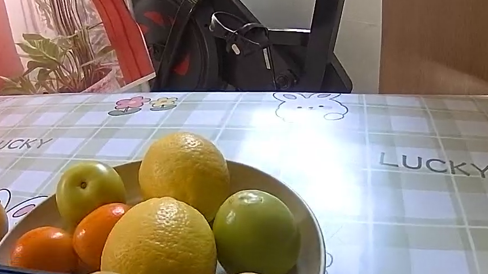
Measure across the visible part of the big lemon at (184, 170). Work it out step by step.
Physical size ≈ 5.5 cm
Edges: (144, 156), (229, 187)
Size in the image = √((229 − 144)² + (187 − 156)²) = 90 px
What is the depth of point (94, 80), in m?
1.131
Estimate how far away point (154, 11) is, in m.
1.212
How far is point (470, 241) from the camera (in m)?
0.235
